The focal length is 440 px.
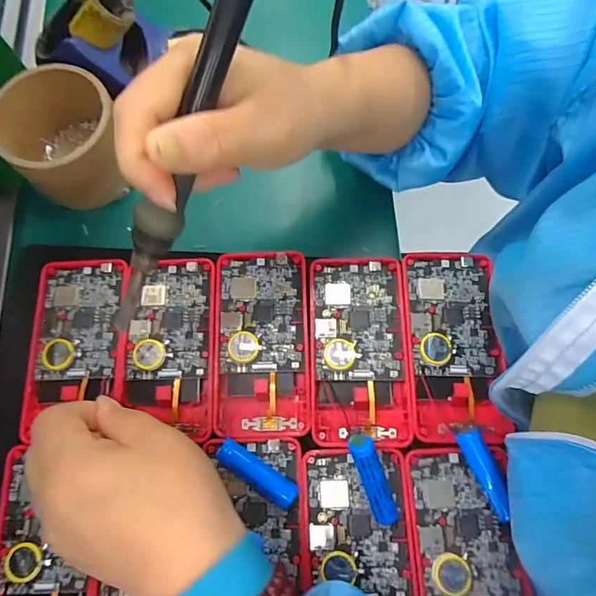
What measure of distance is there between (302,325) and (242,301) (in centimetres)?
4.5

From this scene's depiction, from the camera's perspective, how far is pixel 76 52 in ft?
0.995

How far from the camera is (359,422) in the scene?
0.921 feet

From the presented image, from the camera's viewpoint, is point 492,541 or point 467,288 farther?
point 467,288

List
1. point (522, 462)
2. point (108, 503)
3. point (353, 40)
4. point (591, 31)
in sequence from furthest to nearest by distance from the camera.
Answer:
1. point (353, 40)
2. point (591, 31)
3. point (522, 462)
4. point (108, 503)

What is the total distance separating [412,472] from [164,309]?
0.192 m

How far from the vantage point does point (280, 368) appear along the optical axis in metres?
0.290

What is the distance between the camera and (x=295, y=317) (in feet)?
0.980

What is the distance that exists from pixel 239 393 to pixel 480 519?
0.161 metres

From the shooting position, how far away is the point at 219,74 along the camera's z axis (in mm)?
170

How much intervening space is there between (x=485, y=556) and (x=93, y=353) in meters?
0.271

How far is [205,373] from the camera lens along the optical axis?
11.47 inches

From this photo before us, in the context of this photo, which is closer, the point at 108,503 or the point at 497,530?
the point at 108,503

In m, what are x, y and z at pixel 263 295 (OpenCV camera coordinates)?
(-0.024, -0.001, 0.303)

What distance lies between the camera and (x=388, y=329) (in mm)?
294

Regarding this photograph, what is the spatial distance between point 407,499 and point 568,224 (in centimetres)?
17.8

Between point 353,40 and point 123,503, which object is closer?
point 123,503

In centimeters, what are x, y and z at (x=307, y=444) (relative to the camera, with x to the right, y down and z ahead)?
(0.6, 9.1, 27.6)

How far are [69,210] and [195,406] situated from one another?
18.8 cm

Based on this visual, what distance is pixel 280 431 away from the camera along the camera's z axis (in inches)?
10.99

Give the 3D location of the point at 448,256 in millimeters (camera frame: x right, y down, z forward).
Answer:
(105, -29, 309)

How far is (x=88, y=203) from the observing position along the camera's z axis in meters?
0.331

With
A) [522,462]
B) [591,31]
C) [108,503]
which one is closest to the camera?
[108,503]
